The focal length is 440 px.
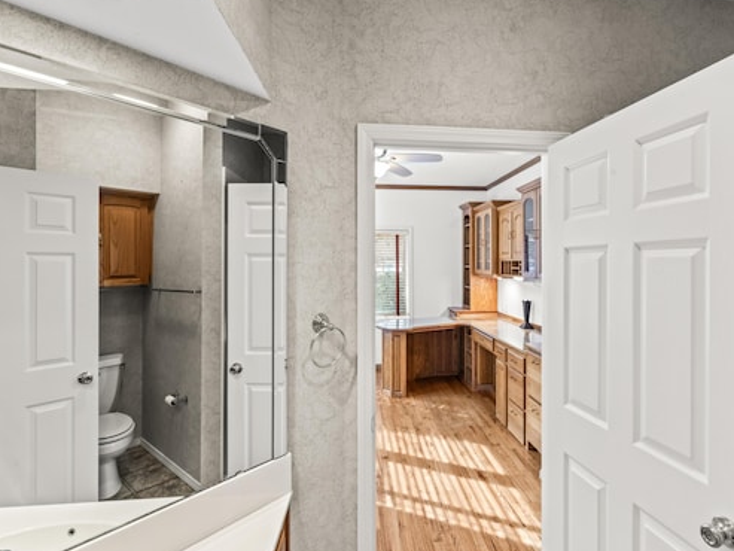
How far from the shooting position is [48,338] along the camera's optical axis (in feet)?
3.22

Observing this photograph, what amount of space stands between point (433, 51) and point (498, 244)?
12.0 feet

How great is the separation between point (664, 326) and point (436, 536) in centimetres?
186

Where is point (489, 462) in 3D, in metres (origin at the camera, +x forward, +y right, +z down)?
(3.30, 0.94, 1.43)

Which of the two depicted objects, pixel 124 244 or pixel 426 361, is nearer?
pixel 124 244

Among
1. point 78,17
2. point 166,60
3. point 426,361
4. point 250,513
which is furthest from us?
point 426,361

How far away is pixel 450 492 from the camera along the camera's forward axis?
2.87 m

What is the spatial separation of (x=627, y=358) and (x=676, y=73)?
122cm

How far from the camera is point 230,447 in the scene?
4.49 feet

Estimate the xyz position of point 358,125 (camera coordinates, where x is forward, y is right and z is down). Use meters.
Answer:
(1.60, -0.03, -0.55)

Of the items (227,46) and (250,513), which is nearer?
(227,46)

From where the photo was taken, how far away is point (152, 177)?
1.14 m

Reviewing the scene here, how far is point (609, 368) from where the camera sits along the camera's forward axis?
132 cm

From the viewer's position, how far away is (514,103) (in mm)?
1629

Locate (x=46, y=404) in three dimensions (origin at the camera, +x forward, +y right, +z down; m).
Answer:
(0.98, -0.66, 0.27)

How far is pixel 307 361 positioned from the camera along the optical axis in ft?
5.25

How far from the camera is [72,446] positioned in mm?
1016

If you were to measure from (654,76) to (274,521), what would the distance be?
6.96ft

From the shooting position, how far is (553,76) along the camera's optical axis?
163 cm

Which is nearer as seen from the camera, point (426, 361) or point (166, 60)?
point (166, 60)

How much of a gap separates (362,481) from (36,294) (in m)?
1.18

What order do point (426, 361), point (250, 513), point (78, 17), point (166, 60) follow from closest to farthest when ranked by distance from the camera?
point (78, 17)
point (166, 60)
point (250, 513)
point (426, 361)

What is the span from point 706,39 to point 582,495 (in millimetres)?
1833
